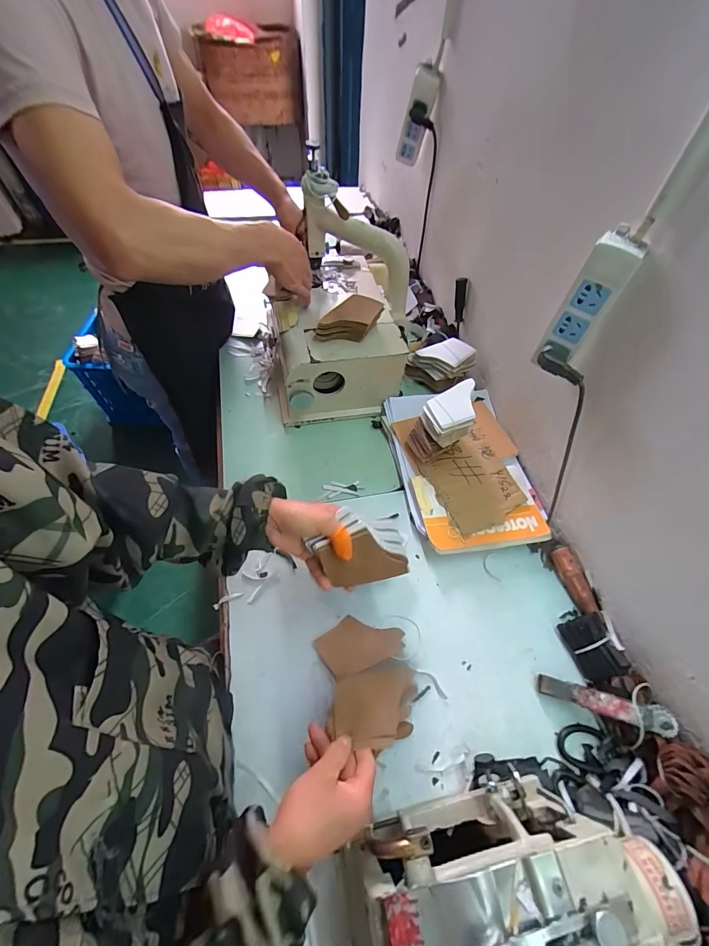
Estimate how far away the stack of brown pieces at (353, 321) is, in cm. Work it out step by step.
Opposite edges: (366, 296), (321, 341)
True size ≈ 11.2 cm
Apparent size = √((366 - 321)² + (341 - 296)²) = 64 px
Focal length ≈ 370 px
Distance = focal length · true size / apparent size = 370 · 11.2 / 64 = 64.8 cm
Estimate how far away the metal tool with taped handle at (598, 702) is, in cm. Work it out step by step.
Opposite edges: (535, 683), (678, 726)
True size ≈ 19.2 cm
Apparent size = √((678 - 535)² + (726 - 683)²) = 149 px
Distance = focal length · true size / apparent size = 370 · 19.2 / 149 = 47.7 cm
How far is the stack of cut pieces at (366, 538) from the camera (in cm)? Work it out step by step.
Opposite edges: (306, 547), (405, 547)
True size ≈ 12.3 cm
Apparent size = 405 - 306 = 99 px
Distance = focal length · true size / apparent size = 370 · 12.3 / 99 = 46.0 cm
